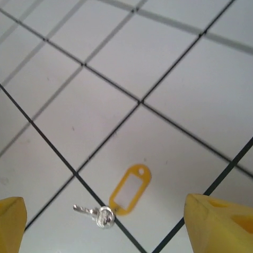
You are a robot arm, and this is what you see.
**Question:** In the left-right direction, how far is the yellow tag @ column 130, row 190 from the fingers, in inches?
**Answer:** right: 1.0

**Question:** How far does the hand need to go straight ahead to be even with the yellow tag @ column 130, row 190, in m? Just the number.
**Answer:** 0.076

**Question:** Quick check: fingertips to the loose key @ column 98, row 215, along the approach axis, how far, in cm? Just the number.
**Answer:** 6.7

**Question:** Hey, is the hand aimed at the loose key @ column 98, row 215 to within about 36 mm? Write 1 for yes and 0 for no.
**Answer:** 0

